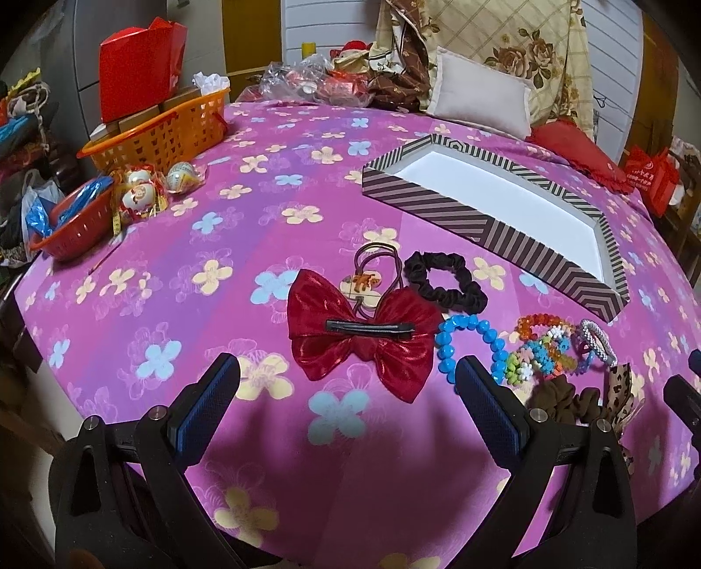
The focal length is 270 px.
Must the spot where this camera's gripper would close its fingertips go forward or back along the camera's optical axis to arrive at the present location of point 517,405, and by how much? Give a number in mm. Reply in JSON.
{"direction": "back", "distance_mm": 60}

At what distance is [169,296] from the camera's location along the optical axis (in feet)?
0.67

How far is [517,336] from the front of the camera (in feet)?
0.59

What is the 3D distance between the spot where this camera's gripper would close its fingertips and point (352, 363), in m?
0.04

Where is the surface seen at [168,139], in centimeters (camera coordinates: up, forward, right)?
(25.1, 33.6, -30.3)

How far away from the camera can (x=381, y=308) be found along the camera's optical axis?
18.8 centimetres

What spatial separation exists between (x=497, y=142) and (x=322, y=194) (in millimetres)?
437

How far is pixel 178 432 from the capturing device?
0.196ft

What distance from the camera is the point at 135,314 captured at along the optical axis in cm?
18.7

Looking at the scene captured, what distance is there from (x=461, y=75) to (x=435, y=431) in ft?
3.72

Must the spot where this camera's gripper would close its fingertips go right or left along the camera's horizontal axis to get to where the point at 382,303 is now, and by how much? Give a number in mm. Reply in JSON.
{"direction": "right", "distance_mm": 26}

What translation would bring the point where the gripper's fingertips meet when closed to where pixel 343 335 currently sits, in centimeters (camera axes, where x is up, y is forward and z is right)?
(0.5, 3.2, -0.2)

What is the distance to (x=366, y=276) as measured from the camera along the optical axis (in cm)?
21.3

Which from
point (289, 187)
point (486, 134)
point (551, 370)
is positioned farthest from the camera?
point (486, 134)

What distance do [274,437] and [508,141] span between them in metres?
0.78

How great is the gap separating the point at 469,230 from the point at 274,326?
203 mm

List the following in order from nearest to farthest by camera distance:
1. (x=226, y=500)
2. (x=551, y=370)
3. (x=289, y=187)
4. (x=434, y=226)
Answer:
1. (x=226, y=500)
2. (x=551, y=370)
3. (x=434, y=226)
4. (x=289, y=187)

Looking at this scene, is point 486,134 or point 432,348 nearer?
point 432,348

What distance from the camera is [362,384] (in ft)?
0.53

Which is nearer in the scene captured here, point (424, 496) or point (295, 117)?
point (424, 496)

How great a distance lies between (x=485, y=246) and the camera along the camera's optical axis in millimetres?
246

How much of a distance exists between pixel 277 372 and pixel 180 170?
31.4 cm

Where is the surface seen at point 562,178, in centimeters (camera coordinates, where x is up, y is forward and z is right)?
(25.5, 44.7, 50.9)

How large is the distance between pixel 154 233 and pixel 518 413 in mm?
366

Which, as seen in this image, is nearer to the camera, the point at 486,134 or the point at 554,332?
the point at 554,332

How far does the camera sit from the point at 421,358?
159mm

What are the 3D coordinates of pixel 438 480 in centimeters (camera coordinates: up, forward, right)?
(-11.0, 11.8, 5.2)
